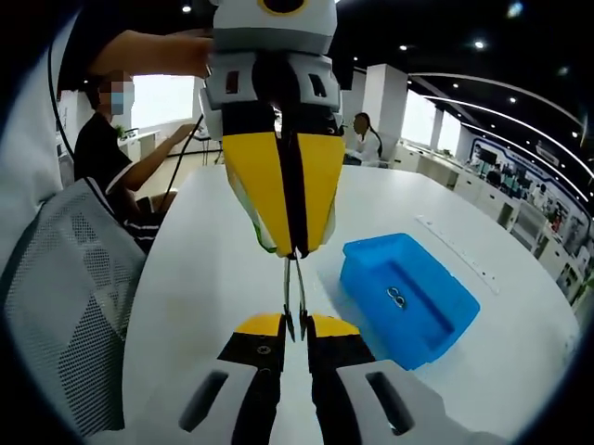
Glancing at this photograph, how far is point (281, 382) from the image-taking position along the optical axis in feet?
0.436

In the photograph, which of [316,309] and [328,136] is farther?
[316,309]

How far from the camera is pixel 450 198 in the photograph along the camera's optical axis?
0.665m

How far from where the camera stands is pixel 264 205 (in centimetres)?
6.7

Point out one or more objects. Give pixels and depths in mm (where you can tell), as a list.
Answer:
- mesh chair (65, 297)
- thin metal tweezers (287, 286)
- white power strip (459, 248): 340 mm
- blue container (422, 320): 192 mm

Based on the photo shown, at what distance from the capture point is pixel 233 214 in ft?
1.195

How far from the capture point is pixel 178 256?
0.819ft

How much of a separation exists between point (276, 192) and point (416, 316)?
24.0 cm

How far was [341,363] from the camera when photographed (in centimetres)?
6.0

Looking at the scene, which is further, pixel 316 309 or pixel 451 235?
pixel 451 235

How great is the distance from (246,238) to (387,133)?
14.404ft

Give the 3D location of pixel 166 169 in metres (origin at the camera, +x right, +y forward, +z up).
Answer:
(-2.410, 2.914, 1.066)

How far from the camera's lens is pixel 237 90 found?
76mm

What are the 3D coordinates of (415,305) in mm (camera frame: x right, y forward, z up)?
(156, 214, -105)

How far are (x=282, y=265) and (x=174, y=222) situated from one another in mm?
225

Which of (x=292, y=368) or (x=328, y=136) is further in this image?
(x=292, y=368)

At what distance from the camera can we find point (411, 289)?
0.236m
